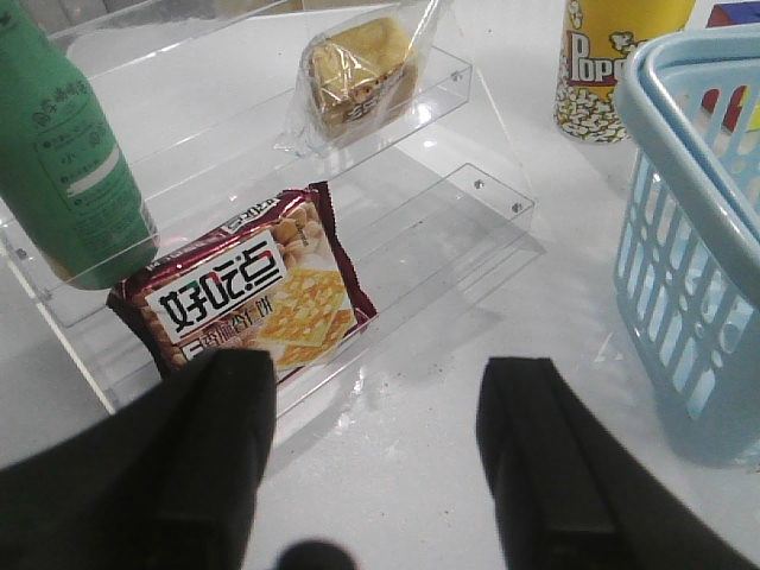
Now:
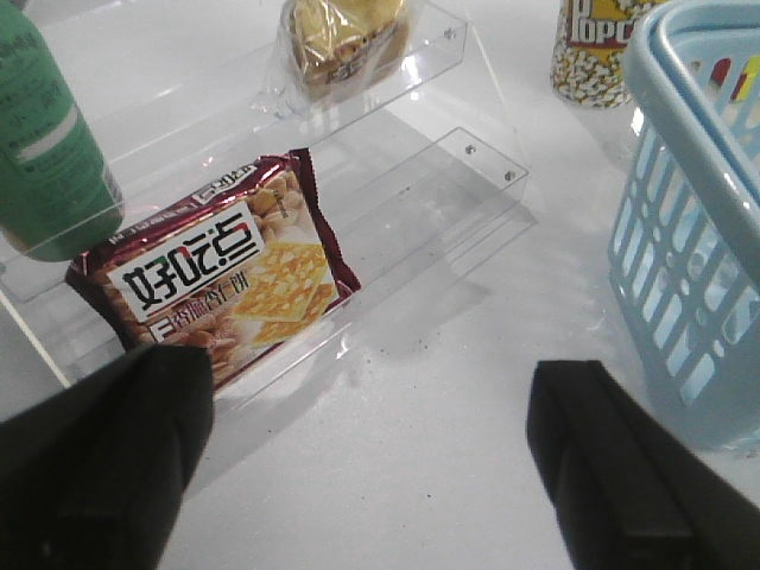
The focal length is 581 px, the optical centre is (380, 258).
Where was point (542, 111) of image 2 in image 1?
[546, 147]
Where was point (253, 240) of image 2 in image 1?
[276, 267]
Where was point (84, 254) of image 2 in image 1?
[123, 281]
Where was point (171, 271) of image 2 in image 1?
[202, 295]
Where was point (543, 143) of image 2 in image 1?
[548, 176]
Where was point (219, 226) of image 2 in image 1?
[245, 253]
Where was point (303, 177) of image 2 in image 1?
[322, 208]
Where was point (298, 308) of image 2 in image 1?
[318, 333]
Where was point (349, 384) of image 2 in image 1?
[368, 406]
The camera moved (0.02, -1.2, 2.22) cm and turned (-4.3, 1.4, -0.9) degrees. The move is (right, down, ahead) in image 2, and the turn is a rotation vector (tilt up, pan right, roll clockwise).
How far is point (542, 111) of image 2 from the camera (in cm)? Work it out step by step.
Match in image 1: (546, 147)
Lens distortion: small
Corrected for the turn = (546, 147) rotated by (4.3, -1.4, 0.9) degrees = (536, 105)
Shift in x = 536 - 542 = -6 px, too small to triangulate
Depth ≈ 55.4 cm
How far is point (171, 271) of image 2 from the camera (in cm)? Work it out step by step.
Match in image 1: (202, 295)
Lens distortion: small
Corrected for the turn = (202, 295) rotated by (4.3, -1.4, 0.9) degrees = (186, 249)
Shift in y = 249 - 271 = -22 px
Pixels from centre = 249 - 258 = -9 px
Depth = (focal length * move down - pixels from centre * move ahead) / shift = (581 * (-1.2) - (-9) * 2.22) / (-22) = (-697.2 - (-19.98)) / (-22) = -677.22 / (-22) = 30.8 cm
